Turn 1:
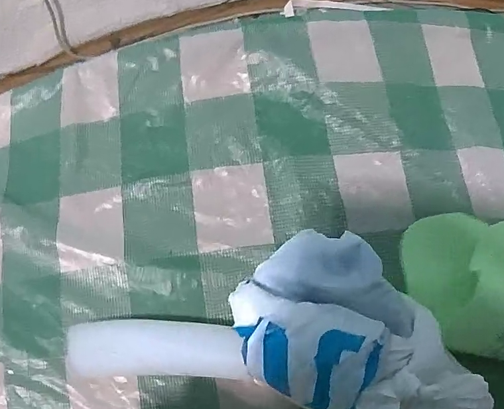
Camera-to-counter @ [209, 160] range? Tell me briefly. Somewhere near 6.8 inches.
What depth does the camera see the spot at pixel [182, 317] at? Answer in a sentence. That's 5.8 inches.
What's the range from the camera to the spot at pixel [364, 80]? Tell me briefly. About 7.0 inches.
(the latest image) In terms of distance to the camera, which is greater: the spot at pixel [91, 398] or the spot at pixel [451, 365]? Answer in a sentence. That's the spot at pixel [91, 398].
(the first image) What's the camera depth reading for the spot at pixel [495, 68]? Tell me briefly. Approximately 7.3 inches.
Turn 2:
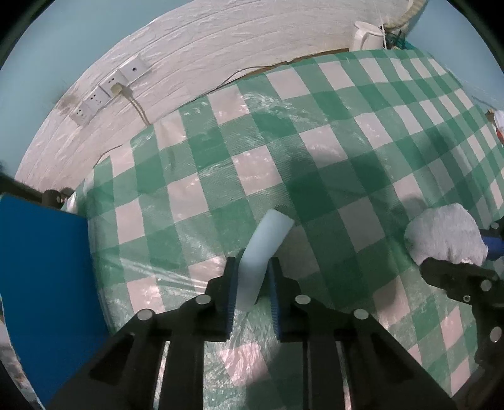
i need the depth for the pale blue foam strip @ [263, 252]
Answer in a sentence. That's 4.8 inches.
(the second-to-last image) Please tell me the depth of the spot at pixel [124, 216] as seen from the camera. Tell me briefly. Depth: 6.5 inches.
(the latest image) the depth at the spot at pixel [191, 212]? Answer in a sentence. It's about 5.7 inches away.
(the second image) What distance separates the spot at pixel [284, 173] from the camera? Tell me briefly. Roughly 5.7 inches.
